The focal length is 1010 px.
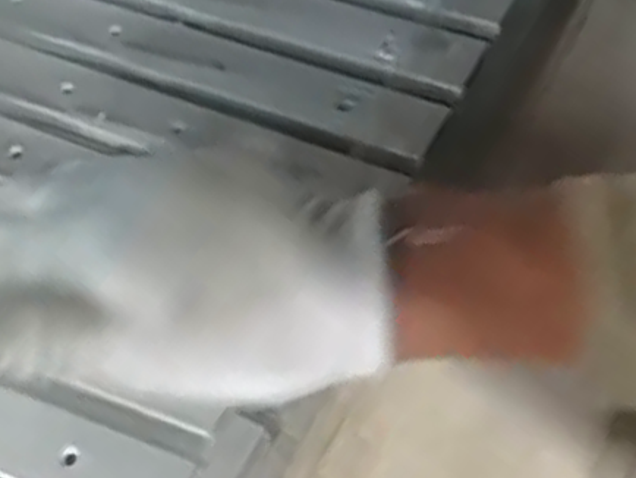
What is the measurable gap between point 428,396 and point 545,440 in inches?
1.77

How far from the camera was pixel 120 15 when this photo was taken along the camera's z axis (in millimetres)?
466

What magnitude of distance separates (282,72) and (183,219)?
15.6cm

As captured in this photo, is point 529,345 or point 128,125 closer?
point 529,345

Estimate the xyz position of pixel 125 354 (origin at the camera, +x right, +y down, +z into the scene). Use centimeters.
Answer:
(-5.5, 3.3, 28.7)

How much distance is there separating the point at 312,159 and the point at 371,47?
0.213ft

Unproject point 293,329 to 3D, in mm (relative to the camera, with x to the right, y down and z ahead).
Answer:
(-7, 26, 296)

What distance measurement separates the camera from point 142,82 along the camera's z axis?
44.2 cm

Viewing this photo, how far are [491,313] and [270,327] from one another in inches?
2.53

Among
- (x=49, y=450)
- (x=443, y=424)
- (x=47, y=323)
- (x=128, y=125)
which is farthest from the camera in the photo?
(x=128, y=125)

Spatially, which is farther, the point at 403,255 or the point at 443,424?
the point at 443,424

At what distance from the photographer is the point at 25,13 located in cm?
47.3

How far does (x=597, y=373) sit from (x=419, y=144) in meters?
0.14

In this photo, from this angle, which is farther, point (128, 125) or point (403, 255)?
point (128, 125)

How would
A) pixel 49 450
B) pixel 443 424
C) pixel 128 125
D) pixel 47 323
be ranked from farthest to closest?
pixel 128 125, pixel 443 424, pixel 49 450, pixel 47 323

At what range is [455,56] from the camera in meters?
0.43

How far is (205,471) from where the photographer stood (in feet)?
1.11

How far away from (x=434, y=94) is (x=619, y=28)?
0.11m

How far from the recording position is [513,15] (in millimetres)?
446

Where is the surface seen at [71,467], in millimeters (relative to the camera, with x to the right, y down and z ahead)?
(-83, 77, 337)

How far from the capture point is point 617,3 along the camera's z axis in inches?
18.80

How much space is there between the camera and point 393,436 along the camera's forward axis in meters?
0.38

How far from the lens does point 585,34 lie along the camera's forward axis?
1.516ft
